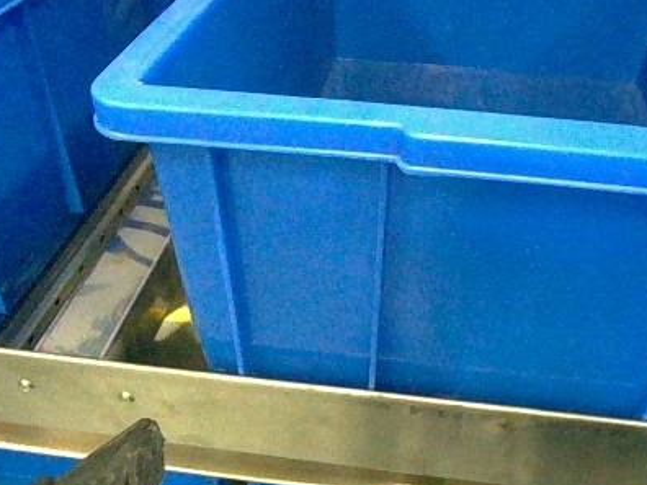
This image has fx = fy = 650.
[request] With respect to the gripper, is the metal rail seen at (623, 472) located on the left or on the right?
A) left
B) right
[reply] B
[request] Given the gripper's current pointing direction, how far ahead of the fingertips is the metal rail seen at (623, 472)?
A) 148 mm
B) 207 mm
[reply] A
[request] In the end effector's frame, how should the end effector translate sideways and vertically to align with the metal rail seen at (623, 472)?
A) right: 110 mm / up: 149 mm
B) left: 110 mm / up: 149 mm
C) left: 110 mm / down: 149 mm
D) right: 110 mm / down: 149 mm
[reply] D
